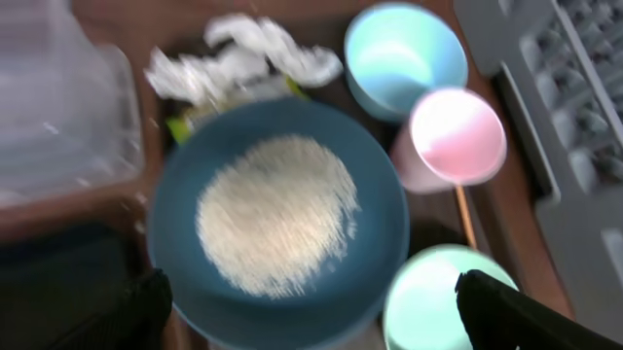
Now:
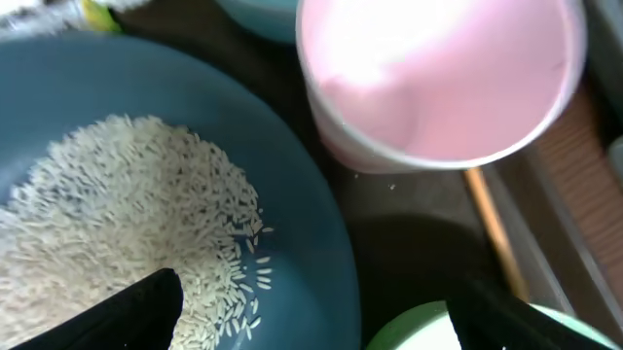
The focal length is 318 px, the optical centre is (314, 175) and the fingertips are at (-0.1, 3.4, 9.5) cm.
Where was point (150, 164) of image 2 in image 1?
[306, 163]
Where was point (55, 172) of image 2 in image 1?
[260, 157]
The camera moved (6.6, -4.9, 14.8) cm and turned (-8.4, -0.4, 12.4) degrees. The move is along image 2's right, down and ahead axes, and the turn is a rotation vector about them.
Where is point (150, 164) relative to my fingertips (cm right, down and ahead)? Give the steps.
Match in image 1: (306, 163)
Lens distortion: small
With the camera's turn undone = (306, 163) rotated by (8.4, 0.4, -12.4) degrees = (301, 118)
Disparity in x = 301 − 150 = 151 px
Pixels from centre = 301 − 314 = -13 px
Depth = (focal length × move right − pixels from centre × move ahead) ÷ disparity = (318 × 6.6 − (-13) × 14.8) ÷ 151 = (2098.8 − (-192.4)) ÷ 151 = 2291.2 ÷ 151 = 15.2 cm
Right of the camera = (x − centre x) × depth ÷ focal length = (150 − 314) × 15.2 ÷ 318 = -7.8 cm
Down from the camera = (y − centre y) × depth ÷ focal length = (164 − 175) × 15.2 ÷ 318 = -0.5 cm
From the fingertips = (right, down, depth) − fingertips = (-7.8, -0.5, 15.2) − (-0.1, 3.4, 9.5) = (-7.7, -3.9, 5.7) cm
Would closing now pinch that exact spot? no
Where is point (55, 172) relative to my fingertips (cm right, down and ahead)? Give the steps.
Match in image 1: (260, 157)
Lens distortion: small
With the camera's turn undone = (260, 157) rotated by (8.4, 0.4, -12.4) degrees = (254, 122)
Disparity in x = 254 − 55 = 199 px
Pixels from centre = 254 − 314 = -60 px
Depth = (focal length × move right − pixels from centre × move ahead) ÷ disparity = (318 × 6.6 − (-60) × 14.8) ÷ 199 = (2098.8 − (-888)) ÷ 199 = 2986.8 ÷ 199 = 15.0 cm
Right of the camera ≈ -12.4 cm
Down from the camera ≈ -0.2 cm
From the fingertips = (right, down, depth) − fingertips = (-12.4, -0.2, 15.0) − (-0.1, 3.4, 9.5) = (-12.3, -3.6, 5.5) cm
Would closing now pinch that exact spot? no
